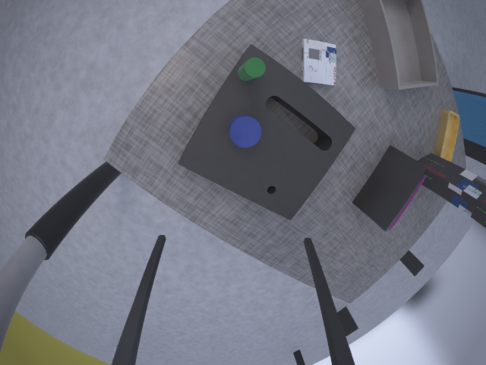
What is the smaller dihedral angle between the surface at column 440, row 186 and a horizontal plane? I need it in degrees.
90 degrees
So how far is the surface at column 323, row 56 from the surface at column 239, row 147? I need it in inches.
8.0 inches
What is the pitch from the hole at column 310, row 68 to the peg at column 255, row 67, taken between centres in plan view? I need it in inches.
4.2 inches
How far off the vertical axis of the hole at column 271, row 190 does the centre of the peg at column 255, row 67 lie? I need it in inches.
6.6 inches
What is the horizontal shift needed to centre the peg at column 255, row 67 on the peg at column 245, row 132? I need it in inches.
2.9 inches
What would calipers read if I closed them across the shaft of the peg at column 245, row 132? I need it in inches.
1.6 inches
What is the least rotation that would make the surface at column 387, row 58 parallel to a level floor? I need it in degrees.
90 degrees
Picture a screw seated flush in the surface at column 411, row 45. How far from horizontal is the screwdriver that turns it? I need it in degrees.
89 degrees
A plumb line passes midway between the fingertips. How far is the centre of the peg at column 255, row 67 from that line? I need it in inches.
5.0 inches
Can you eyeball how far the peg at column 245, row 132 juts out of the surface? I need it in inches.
0.7 inches
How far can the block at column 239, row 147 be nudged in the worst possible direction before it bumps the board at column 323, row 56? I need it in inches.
0.5 inches
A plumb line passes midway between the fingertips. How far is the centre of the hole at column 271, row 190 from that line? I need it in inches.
3.2 inches
